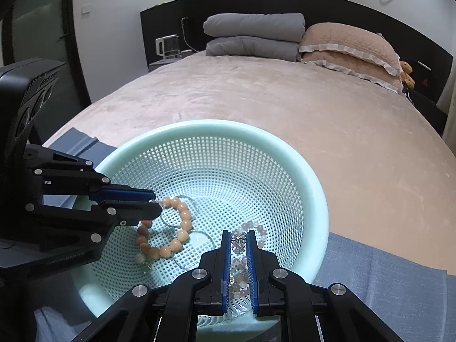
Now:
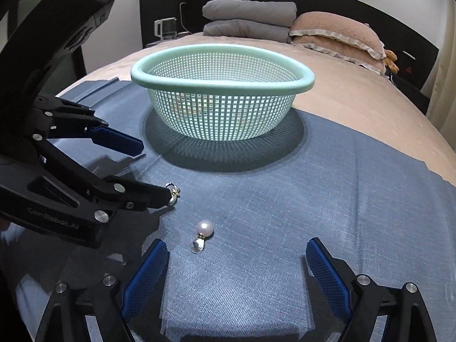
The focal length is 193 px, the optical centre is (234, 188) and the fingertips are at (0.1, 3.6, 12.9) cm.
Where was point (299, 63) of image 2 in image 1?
[307, 167]
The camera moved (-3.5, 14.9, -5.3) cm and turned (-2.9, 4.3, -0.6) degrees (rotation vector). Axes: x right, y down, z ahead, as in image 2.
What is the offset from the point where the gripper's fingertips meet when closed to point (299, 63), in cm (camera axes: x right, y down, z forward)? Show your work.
Match in image 1: (307, 167)
Lens distortion: too large to triangulate
Estimated depth ≈ 20.8 cm
Right of the camera ≈ 8.7 cm
Down from the camera ≈ -16.8 cm
Offset = (right, down, depth) - fingertips = (8.7, -16.8, 20.8) - (0.1, 3.6, 12.9) = (8.6, -20.4, 7.9) cm
If I closed now, would that point be between the fingertips? no
